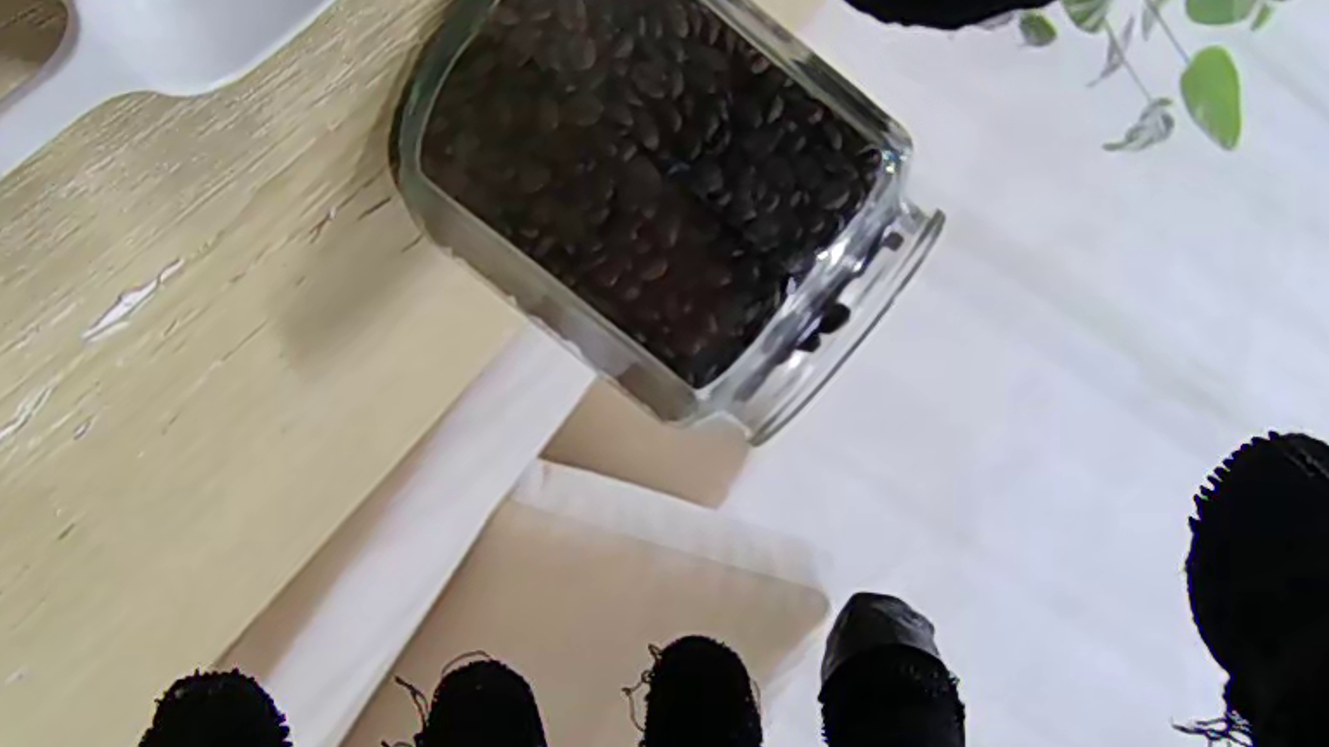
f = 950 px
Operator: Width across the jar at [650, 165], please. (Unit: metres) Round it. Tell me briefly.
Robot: Just about 0.14 m.
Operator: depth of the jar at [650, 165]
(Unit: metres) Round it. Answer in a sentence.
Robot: I'd estimate 0.25 m.
